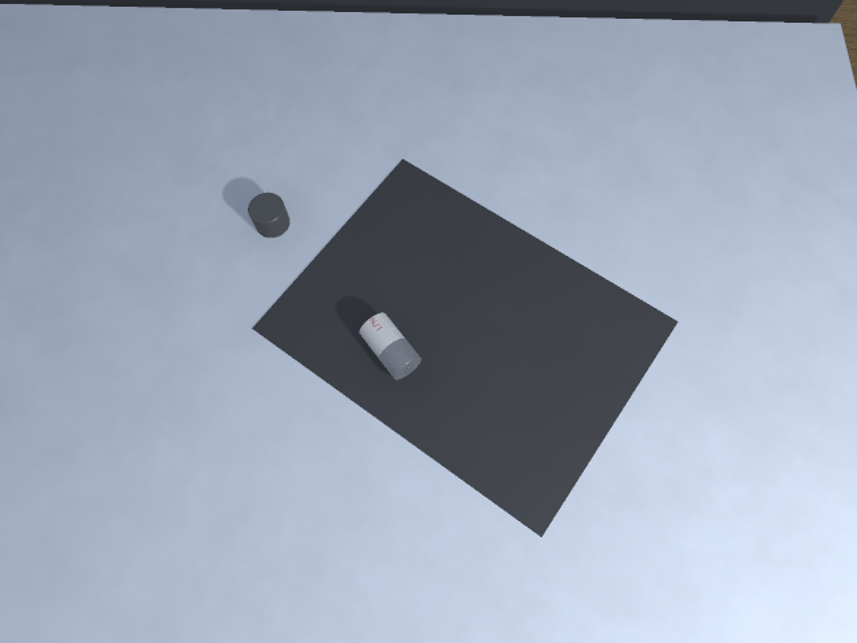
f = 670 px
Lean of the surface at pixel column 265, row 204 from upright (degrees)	90
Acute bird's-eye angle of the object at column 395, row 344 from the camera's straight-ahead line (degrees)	34
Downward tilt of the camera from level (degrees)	67
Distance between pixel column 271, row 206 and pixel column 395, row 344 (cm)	21
